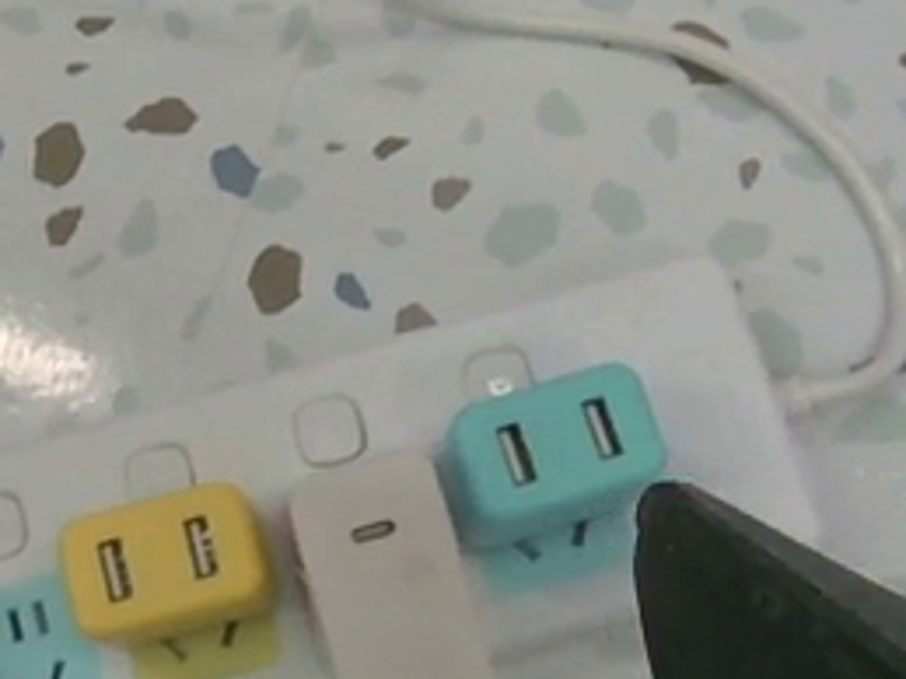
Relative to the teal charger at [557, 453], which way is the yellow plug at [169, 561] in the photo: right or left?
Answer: left
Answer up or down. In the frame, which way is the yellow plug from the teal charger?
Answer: down
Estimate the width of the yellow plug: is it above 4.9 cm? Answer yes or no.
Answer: no
